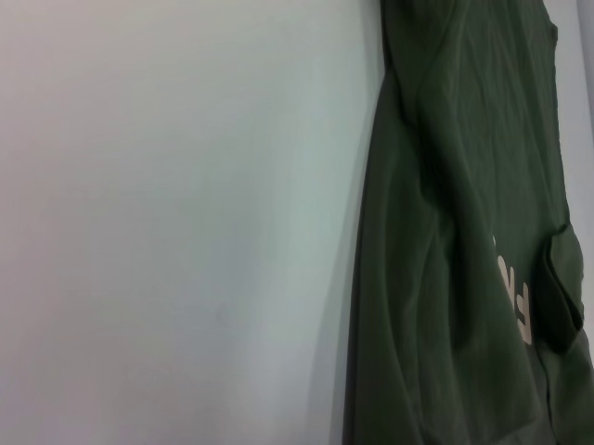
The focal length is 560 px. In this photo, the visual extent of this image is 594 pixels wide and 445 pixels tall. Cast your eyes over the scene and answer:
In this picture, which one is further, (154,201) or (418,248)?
(418,248)

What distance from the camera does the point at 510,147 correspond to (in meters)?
0.446

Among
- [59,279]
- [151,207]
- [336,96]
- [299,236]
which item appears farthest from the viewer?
[336,96]

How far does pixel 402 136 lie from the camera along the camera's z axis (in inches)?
9.85

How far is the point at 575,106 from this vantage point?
83.6 centimetres

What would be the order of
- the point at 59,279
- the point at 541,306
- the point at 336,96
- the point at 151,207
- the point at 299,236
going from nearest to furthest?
the point at 59,279
the point at 151,207
the point at 299,236
the point at 336,96
the point at 541,306

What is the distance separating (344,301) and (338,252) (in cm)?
1.8

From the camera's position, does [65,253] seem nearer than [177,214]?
Yes

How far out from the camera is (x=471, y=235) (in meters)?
0.243

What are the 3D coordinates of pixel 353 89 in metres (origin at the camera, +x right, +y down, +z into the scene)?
(0.026, -0.058, 0.240)

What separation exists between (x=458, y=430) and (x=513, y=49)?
401 millimetres

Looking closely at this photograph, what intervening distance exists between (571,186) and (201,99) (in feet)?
2.089

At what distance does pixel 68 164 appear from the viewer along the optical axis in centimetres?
12.0

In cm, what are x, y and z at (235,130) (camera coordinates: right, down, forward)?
(-1.7, -2.9, 16.9)

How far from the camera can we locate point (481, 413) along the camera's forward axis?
0.241 m

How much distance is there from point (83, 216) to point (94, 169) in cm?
1.1

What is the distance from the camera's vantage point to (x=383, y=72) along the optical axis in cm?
27.1

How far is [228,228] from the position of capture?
0.520 ft

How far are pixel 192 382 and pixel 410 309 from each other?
0.105 m

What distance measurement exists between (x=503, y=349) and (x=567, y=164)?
52.4cm

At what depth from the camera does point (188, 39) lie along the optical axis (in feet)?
0.520

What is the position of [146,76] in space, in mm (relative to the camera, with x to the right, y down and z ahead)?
(-36, -38, 143)

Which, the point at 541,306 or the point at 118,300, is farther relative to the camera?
the point at 541,306
